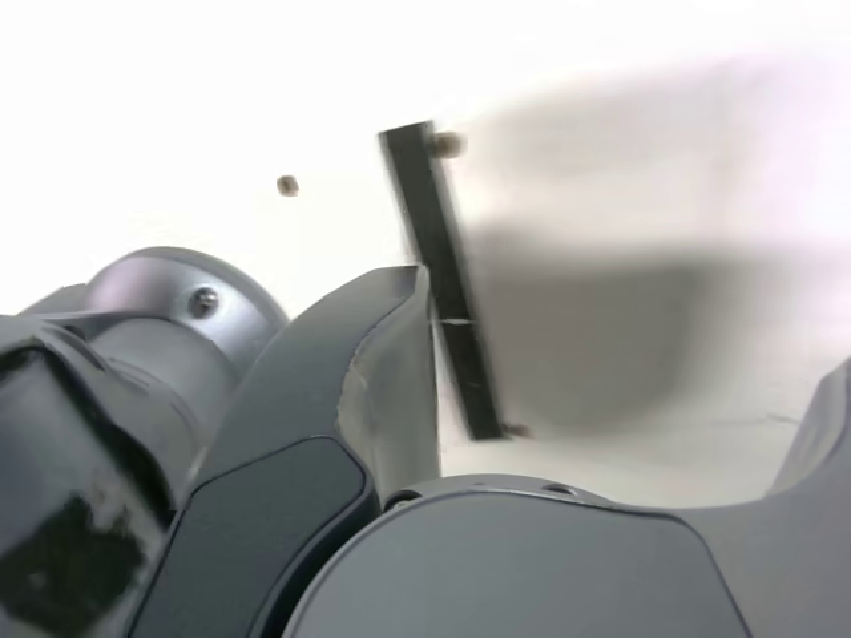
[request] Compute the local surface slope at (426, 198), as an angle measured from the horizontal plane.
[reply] approx. 0°
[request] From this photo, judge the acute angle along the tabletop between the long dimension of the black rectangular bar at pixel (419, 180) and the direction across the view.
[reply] approx. 74°
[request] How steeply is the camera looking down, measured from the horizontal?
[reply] approx. 58°
